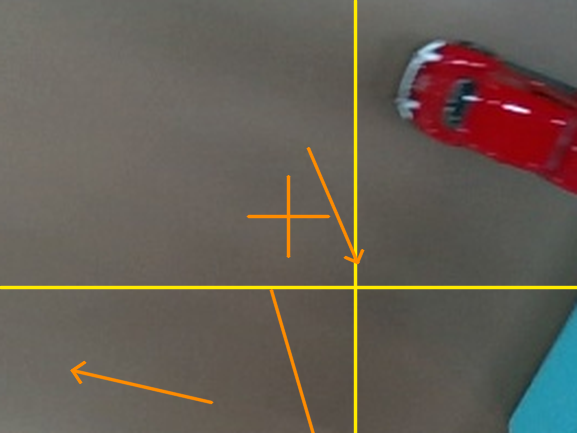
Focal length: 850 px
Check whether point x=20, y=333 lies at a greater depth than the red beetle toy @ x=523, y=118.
yes
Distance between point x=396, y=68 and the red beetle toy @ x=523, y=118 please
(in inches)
2.7
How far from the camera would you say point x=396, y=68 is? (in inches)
16.3
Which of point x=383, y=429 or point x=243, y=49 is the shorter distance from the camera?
point x=243, y=49
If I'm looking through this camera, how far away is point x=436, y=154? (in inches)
16.8
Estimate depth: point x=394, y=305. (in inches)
17.9
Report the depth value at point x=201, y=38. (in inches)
16.3
